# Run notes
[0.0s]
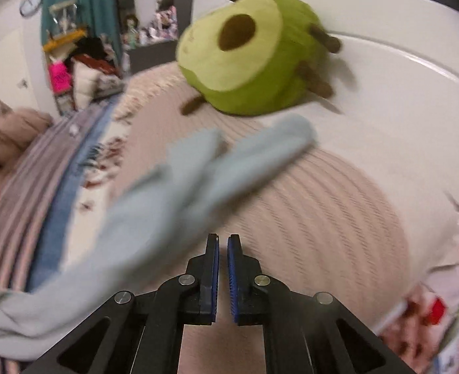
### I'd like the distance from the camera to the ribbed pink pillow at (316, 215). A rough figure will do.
It's 145mm away.

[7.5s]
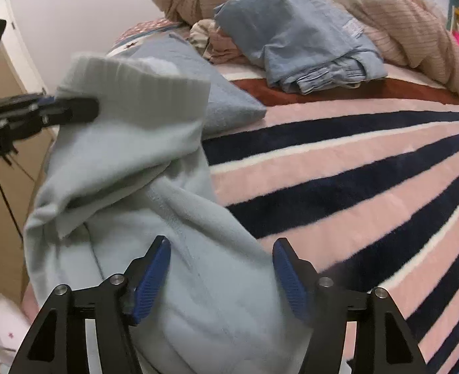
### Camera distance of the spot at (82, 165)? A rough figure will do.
Approximately 104mm.

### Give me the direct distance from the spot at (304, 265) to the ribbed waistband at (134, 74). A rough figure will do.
It's about 148mm.

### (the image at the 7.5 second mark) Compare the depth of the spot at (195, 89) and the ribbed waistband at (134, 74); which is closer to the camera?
The ribbed waistband at (134, 74) is the nearer one.

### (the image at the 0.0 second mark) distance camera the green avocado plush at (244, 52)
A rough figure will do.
Close to 286mm.

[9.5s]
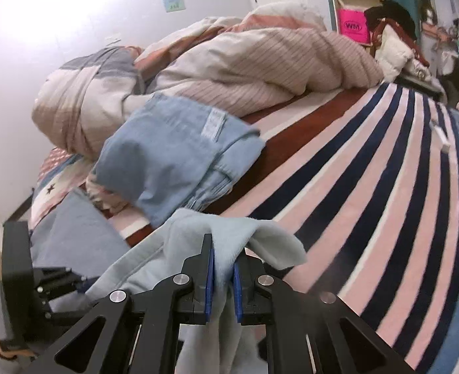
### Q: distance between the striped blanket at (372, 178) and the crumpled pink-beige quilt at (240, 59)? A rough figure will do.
404mm or so.

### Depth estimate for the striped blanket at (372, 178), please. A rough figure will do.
I'd say 303mm.

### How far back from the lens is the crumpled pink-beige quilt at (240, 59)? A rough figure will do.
Looks like 438mm.

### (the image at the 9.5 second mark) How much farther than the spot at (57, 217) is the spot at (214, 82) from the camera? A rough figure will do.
My estimate is 166mm.

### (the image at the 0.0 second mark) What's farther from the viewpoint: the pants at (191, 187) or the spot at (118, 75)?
the spot at (118, 75)

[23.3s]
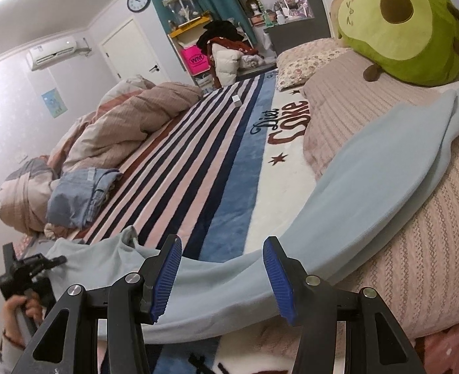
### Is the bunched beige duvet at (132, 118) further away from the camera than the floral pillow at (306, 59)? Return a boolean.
true

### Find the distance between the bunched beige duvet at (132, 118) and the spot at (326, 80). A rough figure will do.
Best guess: 787mm.

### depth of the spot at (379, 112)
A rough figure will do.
About 221mm.

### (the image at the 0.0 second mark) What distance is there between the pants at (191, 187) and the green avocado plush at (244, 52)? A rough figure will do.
I'd say 259mm.

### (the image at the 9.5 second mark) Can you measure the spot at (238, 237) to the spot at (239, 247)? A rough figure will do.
Looks like 7mm.

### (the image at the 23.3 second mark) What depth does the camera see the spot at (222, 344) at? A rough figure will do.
Looks like 164mm.

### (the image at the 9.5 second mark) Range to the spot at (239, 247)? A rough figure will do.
About 100mm.

